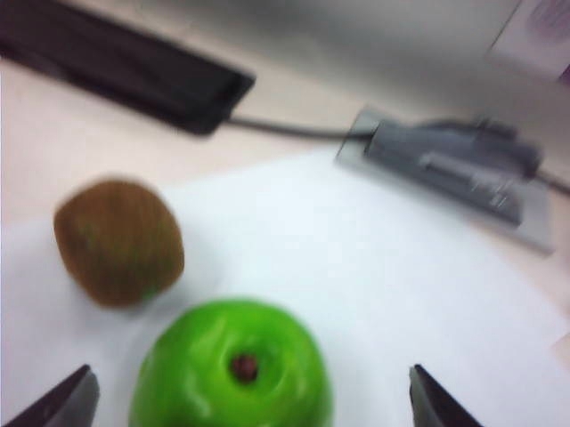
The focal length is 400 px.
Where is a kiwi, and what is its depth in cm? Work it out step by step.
Pixel: (118, 239)
Endpoints: (90, 184), (148, 298)
Apparent span = √((148 − 90)² + (298 − 184)²) = 128 px
Real span ≈ 6.5 cm
Distance = focal length × real span ÷ apparent span = 400 × 6.5 ÷ 128 = 20.3 cm
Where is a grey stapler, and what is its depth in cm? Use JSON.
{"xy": [462, 168], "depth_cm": 32.2}
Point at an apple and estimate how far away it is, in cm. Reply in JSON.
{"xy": [232, 369], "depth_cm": 13.5}
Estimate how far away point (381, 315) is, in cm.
24.6
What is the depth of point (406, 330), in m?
0.24
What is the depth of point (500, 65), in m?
0.35
